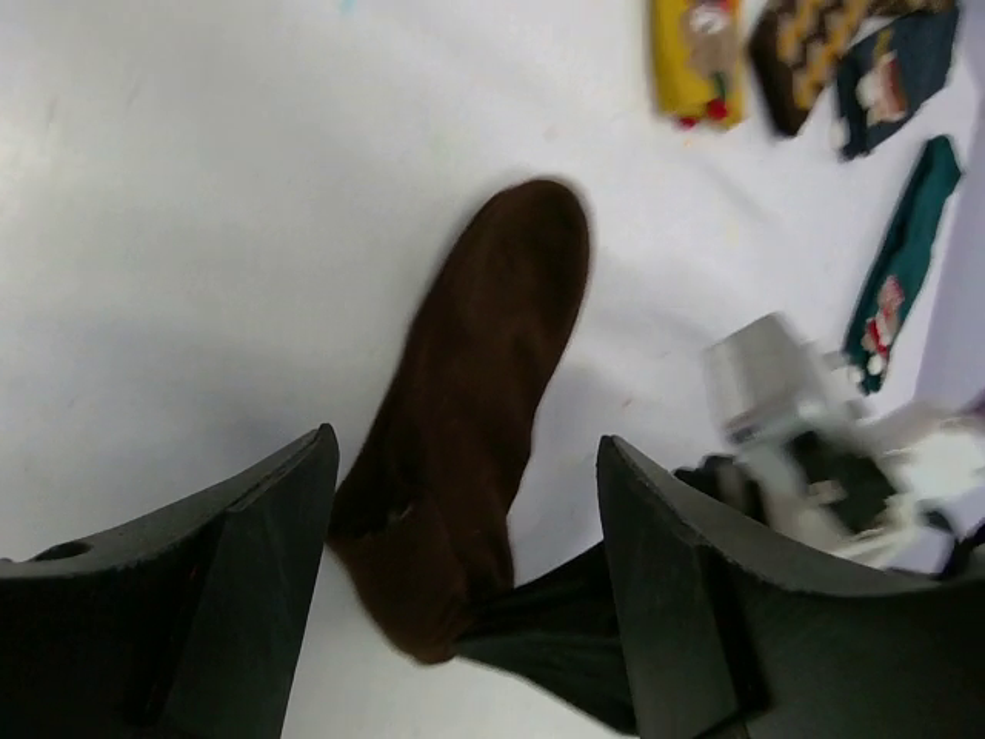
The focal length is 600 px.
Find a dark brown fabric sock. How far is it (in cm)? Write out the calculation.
Position in the image: (419, 538)
Opposite edges: (397, 648), (510, 190)
Size in pixels = √((510 - 397)² + (648 - 190)²) = 472 px
Actual size ≈ 18.9 cm
Depth = focal length × actual size / size in pixels = 600 × 18.9 / 472 = 24.0 cm
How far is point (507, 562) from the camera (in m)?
0.276
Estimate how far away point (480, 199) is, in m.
0.256
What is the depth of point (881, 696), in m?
0.046
